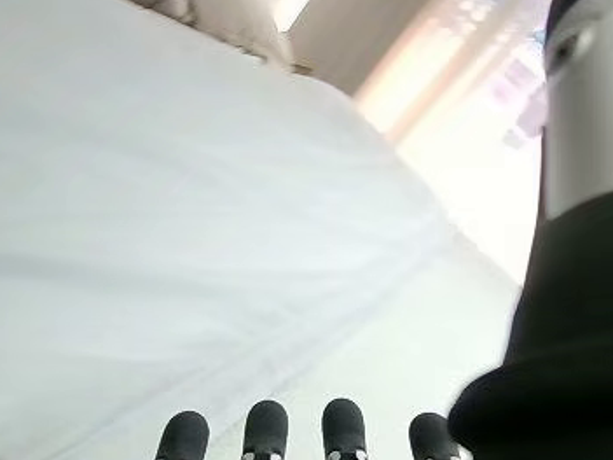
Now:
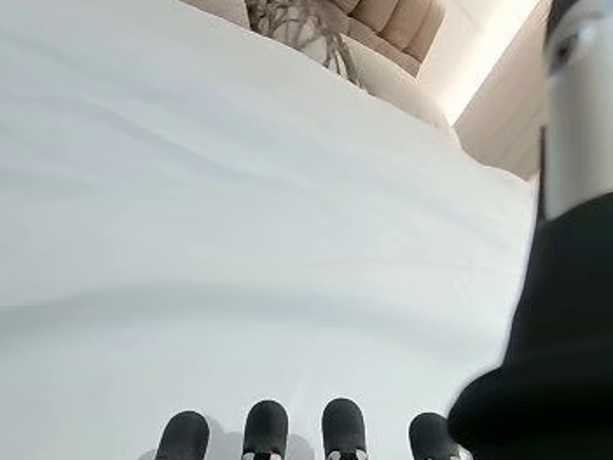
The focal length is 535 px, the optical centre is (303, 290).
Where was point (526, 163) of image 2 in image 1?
[367, 61]
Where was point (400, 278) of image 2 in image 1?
[61, 259]
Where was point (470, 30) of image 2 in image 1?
out of view
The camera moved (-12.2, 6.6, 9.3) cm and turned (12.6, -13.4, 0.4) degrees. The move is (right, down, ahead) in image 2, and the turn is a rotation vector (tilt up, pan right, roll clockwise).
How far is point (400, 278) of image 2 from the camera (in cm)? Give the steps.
Match in image 1: (61, 259)
Lens distortion: small
With the camera's turn undone = (61, 259) rotated by (-12.6, 13.4, -0.4) degrees = (198, 377)
Disparity in x = 198 − 400 = -202 px
Pixels from centre = 198 − 303 = -105 px
Depth = (focal length × move right − pixels from centre × move ahead) / disparity = (535 × (-12.2) − (-105) × 9.3) / (-202) = (-6527 − (-976.5)) / (-202) = -5550.5 / (-202) = 27.5 cm
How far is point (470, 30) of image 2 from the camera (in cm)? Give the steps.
Match in image 1: out of view, so can't triangulate
Depth ≈ 207.3 cm
